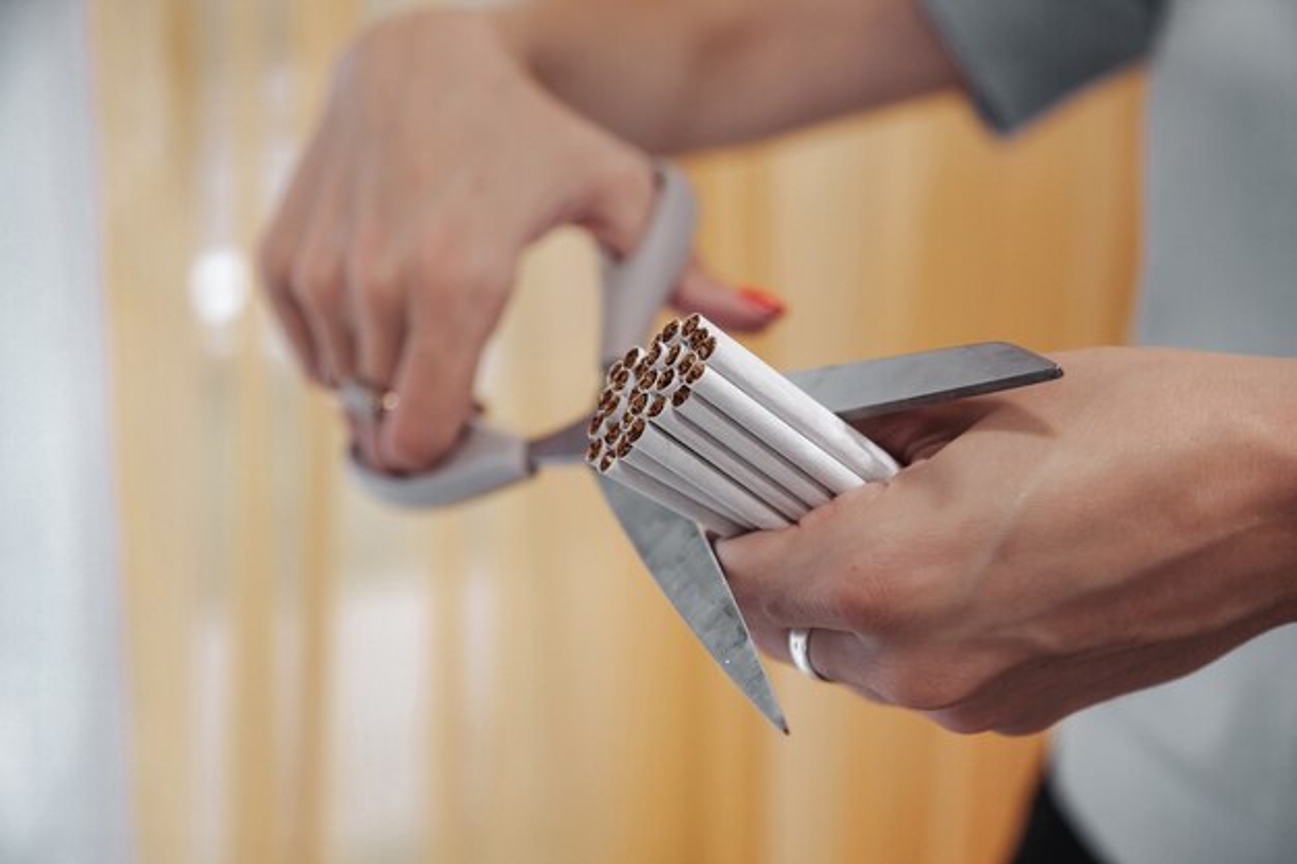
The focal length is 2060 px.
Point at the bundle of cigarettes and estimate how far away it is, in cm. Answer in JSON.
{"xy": [724, 436], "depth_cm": 49.2}
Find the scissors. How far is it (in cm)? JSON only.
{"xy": [647, 519], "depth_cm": 56.5}
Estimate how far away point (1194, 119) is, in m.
0.69
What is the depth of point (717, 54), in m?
0.78
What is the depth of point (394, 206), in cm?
66.2
